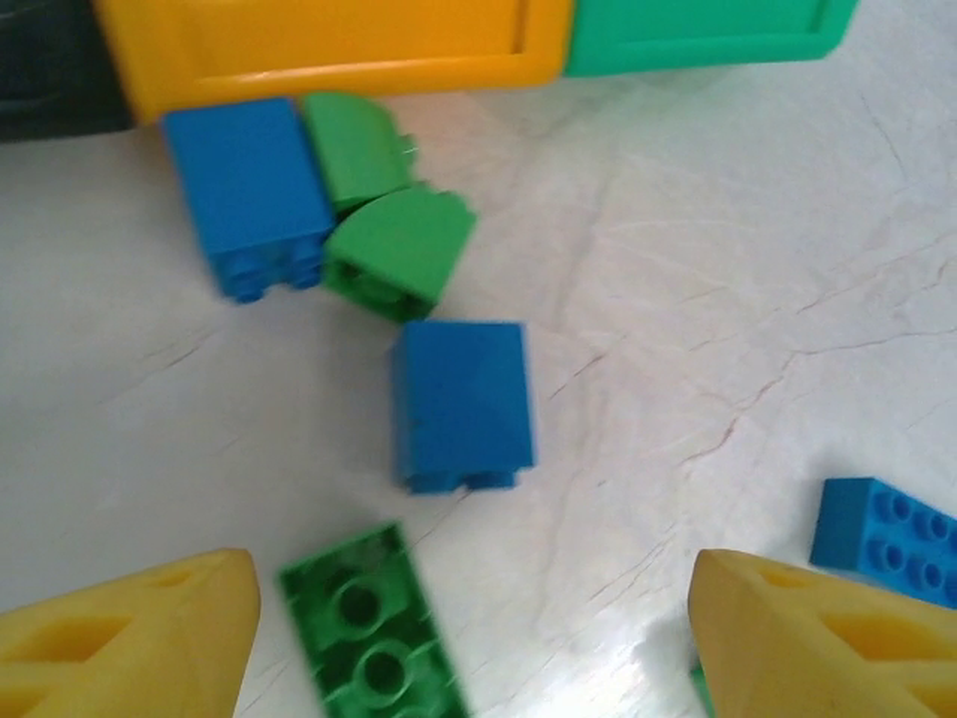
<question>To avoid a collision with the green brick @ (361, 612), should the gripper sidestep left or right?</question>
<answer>right</answer>
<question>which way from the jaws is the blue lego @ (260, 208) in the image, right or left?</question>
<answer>left</answer>
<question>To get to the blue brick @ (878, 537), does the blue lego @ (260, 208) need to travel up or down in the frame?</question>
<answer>down</answer>
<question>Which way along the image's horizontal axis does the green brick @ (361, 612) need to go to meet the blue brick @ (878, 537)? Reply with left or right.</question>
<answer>right</answer>
